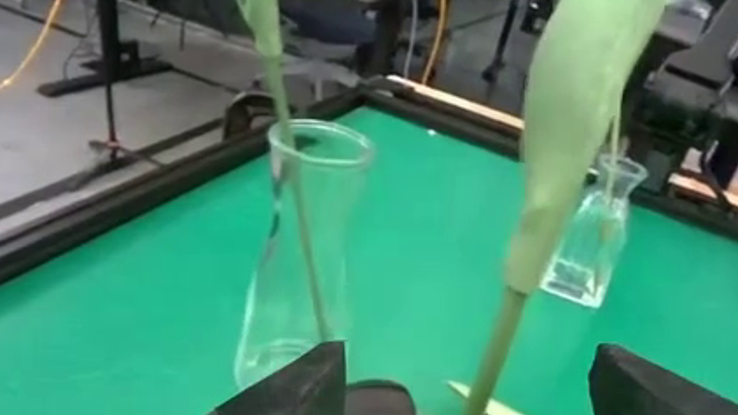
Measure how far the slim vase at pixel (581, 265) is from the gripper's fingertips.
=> 35.4cm.
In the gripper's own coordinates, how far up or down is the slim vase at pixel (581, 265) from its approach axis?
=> 9.2cm down.
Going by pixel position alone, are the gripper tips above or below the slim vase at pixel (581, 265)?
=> Below.
